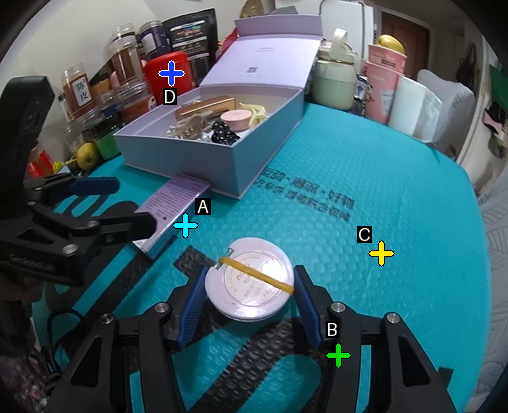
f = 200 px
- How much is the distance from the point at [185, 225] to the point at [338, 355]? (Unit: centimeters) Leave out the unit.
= 15.9
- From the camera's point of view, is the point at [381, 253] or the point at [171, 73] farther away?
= point at [171, 73]
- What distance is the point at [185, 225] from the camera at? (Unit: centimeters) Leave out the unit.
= 17.4
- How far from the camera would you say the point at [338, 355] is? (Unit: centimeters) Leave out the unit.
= 4.8
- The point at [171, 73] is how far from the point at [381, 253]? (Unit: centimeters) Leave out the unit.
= 44.7
